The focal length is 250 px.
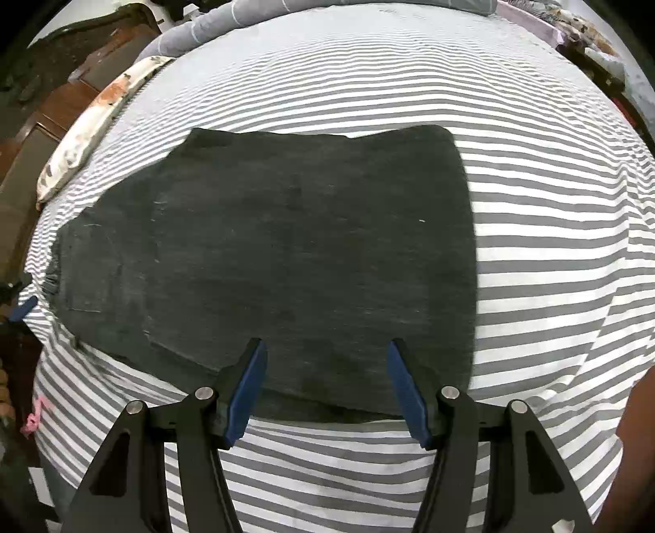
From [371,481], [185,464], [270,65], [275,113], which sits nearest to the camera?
[185,464]

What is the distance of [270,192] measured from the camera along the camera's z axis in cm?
19.0

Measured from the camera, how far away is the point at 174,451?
13.5 centimetres

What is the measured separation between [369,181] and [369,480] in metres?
0.20

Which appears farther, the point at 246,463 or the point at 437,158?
the point at 437,158

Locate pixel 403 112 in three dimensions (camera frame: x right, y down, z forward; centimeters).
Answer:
(7.5, -15.9, 19.8)

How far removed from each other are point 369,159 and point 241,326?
0.16 m

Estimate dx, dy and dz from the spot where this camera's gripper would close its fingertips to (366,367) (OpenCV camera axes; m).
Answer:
(0.022, 0.015, 0.010)

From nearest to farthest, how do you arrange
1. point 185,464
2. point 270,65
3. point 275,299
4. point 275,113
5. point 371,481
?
point 185,464 → point 371,481 → point 275,299 → point 275,113 → point 270,65

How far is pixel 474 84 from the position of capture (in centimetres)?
20.2

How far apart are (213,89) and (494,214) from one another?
43.1 centimetres

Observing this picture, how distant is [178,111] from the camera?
0.988 ft

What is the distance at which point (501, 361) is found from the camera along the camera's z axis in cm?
12.0

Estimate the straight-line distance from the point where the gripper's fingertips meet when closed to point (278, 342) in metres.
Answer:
0.04

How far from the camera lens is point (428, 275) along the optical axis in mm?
145

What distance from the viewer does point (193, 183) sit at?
0.706 feet

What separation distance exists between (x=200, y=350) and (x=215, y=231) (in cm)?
9.5

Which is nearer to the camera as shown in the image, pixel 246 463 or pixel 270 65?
pixel 246 463

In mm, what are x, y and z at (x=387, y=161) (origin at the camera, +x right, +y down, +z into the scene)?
(49, -91, 179)

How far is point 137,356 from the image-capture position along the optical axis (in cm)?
17.8

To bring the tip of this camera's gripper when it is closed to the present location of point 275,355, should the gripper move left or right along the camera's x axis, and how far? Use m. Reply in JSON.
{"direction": "left", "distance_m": 0.033}

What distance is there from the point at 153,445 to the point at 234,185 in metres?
0.20

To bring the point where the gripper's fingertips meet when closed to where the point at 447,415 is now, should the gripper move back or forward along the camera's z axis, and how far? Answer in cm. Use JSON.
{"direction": "back", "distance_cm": 6.6}

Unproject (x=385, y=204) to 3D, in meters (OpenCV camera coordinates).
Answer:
(0.041, -0.051, 0.167)

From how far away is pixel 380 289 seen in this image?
0.15 m

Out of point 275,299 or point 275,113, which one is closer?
point 275,299

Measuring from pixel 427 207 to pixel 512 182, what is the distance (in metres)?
0.09
